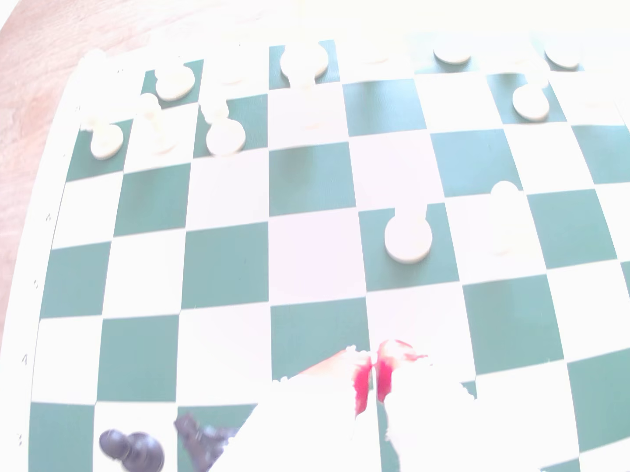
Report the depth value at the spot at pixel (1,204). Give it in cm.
25.2 centimetres, roughly.
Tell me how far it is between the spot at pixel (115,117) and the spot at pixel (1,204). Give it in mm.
They're about 83 millimetres apart.
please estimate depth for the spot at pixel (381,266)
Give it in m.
It's 0.207 metres away.
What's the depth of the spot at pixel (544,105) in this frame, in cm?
23.4 centimetres.
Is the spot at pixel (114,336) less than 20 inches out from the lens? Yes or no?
Yes.
